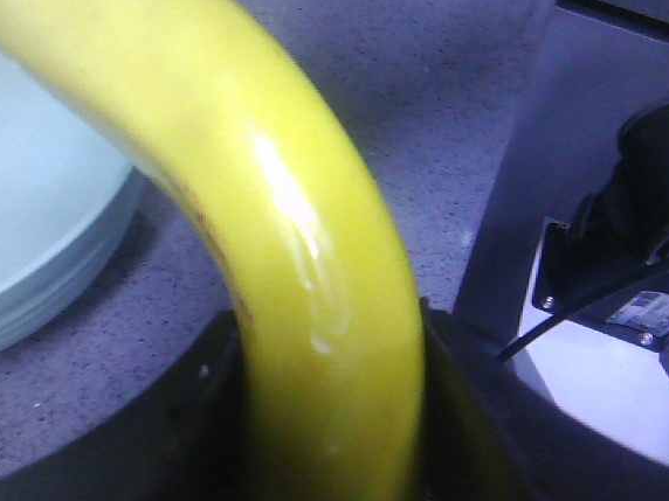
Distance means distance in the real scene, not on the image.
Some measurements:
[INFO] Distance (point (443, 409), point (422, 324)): 0.03 metres.
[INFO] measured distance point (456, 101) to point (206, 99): 0.32 metres.
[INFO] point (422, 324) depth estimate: 0.11 metres.
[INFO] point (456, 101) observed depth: 0.39 metres.
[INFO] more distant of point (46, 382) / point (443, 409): Point (46, 382).
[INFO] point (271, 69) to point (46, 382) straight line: 0.22 metres.
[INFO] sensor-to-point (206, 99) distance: 0.09 metres.
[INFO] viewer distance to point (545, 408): 0.08 metres.
